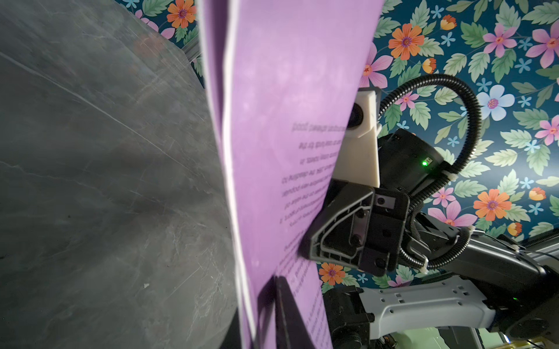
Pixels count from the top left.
Say which is more distant from the camera: point (x=290, y=275) or point (x=239, y=317). Answer: Point (x=290, y=275)
Say which is more distant from the camera: point (x=422, y=20) or point (x=138, y=96). Answer: Point (x=422, y=20)
Say which is more distant from the camera: point (x=259, y=336) or point (x=488, y=94). Answer: Point (x=488, y=94)
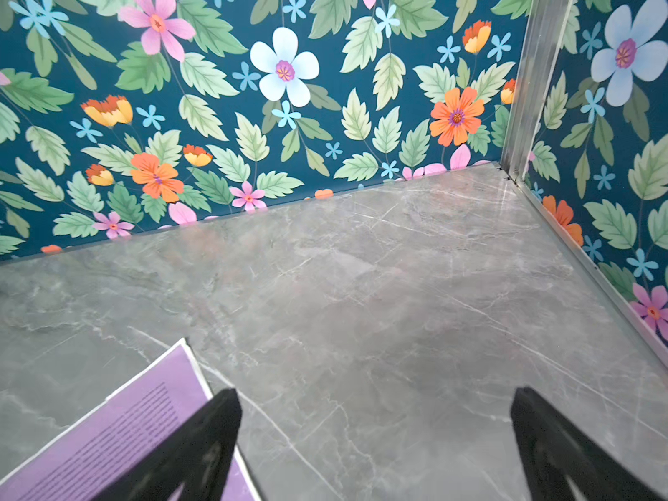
Say which is more distant from the camera: point (x=600, y=479) or point (x=158, y=46). Answer: Point (x=158, y=46)
Say which is more distant from the camera: point (x=620, y=105) or point (x=379, y=134). Answer: Point (x=379, y=134)
Say which is more distant from the camera: point (x=196, y=239) or point (x=197, y=339). Answer: Point (x=196, y=239)
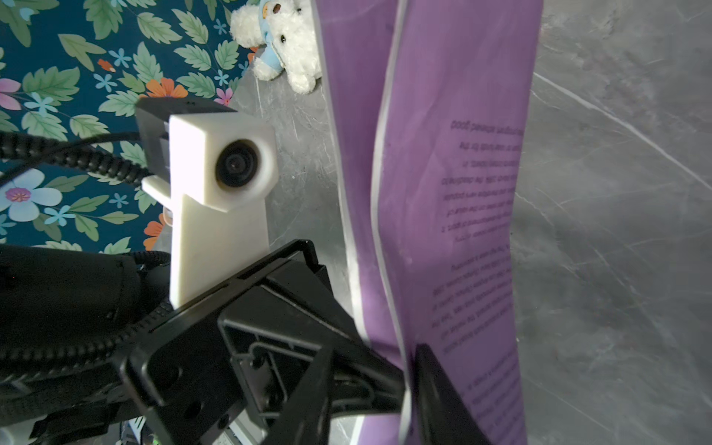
Say which is more distant from the camera: point (x=614, y=198) or point (x=554, y=14). Answer: Point (x=554, y=14)
Say which is more distant from the camera: point (x=522, y=338) or point (x=321, y=165). Answer: Point (x=321, y=165)
Say which is more distant from the camera: point (x=71, y=323) or point (x=652, y=403). Answer: Point (x=652, y=403)
